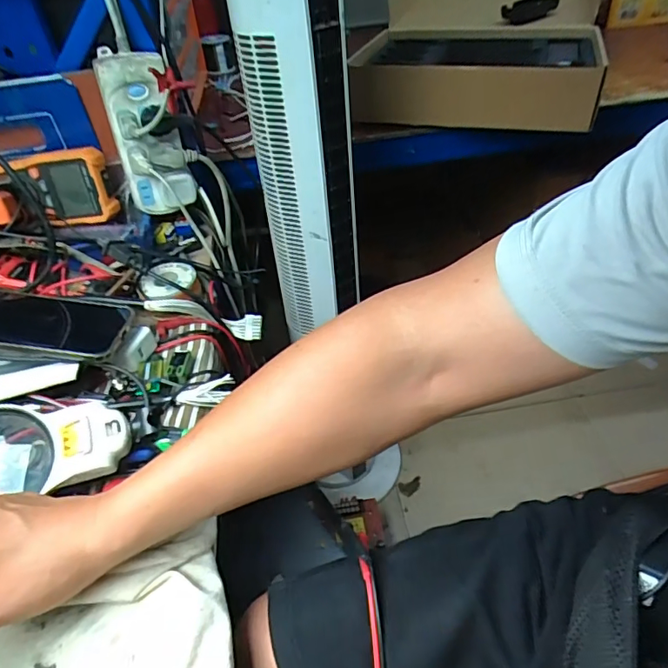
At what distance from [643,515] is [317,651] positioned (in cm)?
25.8

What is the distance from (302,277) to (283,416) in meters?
0.466

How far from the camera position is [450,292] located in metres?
0.288

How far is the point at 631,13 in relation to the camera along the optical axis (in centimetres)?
114.7

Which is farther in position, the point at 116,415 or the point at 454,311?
the point at 116,415

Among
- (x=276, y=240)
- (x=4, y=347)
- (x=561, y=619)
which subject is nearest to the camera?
(x=561, y=619)

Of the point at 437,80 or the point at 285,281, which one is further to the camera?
the point at 285,281

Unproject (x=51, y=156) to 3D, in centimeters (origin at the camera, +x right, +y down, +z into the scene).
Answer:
(-31.6, -19.8, 56.5)

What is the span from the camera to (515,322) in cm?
26.2

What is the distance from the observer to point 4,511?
305 millimetres

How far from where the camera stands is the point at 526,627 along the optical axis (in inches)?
14.60

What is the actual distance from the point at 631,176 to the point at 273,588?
1.229ft

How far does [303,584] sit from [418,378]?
0.214 m

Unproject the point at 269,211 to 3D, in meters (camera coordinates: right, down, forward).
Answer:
(-0.087, -0.163, 0.675)

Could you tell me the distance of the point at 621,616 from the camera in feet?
1.074

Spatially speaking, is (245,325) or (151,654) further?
(245,325)

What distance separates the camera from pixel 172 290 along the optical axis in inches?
21.78

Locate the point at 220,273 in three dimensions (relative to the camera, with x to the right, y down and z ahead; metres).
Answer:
(-0.146, -0.078, 0.649)

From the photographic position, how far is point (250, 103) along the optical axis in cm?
59.0

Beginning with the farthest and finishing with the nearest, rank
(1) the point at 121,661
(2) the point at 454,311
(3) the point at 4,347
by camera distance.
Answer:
(3) the point at 4,347 → (1) the point at 121,661 → (2) the point at 454,311

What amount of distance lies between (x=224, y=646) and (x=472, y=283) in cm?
28.3

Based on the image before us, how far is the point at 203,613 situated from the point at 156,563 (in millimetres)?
47

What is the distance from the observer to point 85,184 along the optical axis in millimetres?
580
